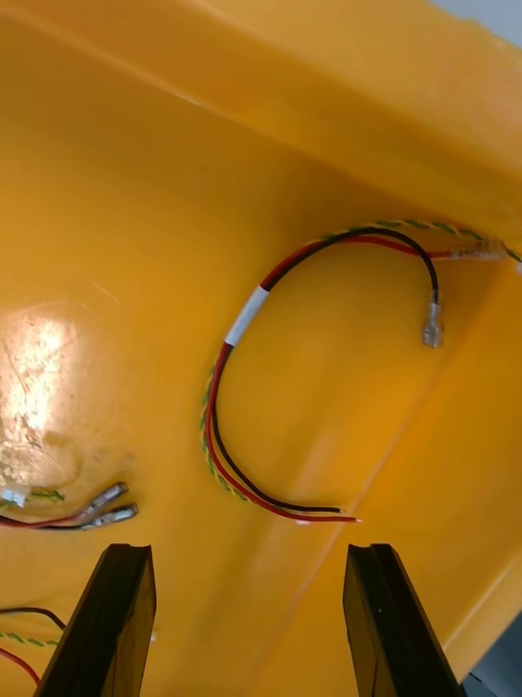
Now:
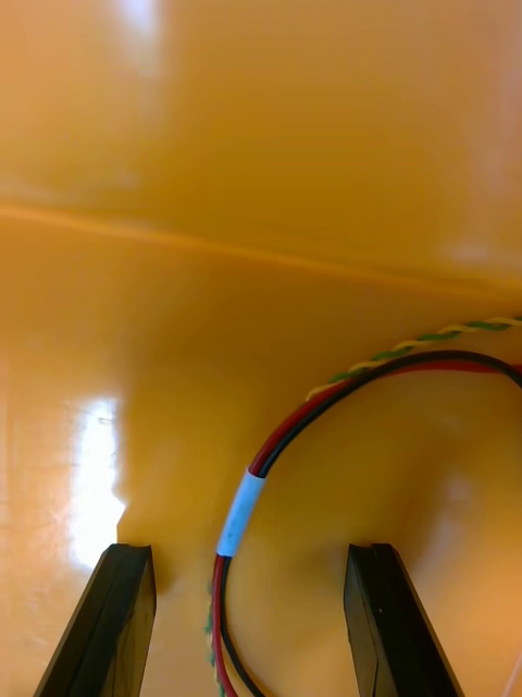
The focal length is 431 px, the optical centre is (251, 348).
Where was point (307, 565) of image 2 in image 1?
[278, 360]
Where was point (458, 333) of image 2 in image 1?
[400, 225]
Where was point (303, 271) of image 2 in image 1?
[321, 164]
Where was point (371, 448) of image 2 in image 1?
[335, 287]
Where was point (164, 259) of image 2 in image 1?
[239, 134]
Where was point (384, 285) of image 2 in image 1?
[365, 184]
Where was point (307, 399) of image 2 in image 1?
[305, 245]
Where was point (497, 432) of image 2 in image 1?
[408, 292]
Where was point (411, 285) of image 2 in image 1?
[380, 188]
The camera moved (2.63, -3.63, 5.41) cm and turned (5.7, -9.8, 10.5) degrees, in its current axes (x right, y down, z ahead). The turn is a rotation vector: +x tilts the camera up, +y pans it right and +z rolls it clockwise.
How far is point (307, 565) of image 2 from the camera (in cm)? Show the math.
Match in image 1: (278, 360)
Lens distortion: small
Corrected for the turn = (278, 360) rotated by (-5.7, 9.8, -10.5) degrees = (360, 392)
Parallax in y = 392 − 565 = -173 px
Pixels from centre = 392 − 348 = 44 px
Depth = (focal length × move down − pixels from centre × move ahead) / parallax = (431 × (-3.63) − 44 × 5.41) / (-173) = (-1564.53 − 238.04) / (-173) = -1802.57 / (-173) = 10.4 cm
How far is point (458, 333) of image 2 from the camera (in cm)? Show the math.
Match in image 1: (400, 225)
Lens distortion: small
Corrected for the turn = (400, 225) rotated by (-5.7, 9.8, -10.5) degrees = (460, 230)
Parallax in y = 230 − 333 = -103 px
Pixels from centre = 230 − 348 = -118 px
Depth = (focal length × move down − pixels from centre × move ahead) / parallax = (431 × (-3.63) − (-118) × 5.41) / (-103) = (-1564.53 − (-638.38)) / (-103) = -926.15 / (-103) = 9.0 cm
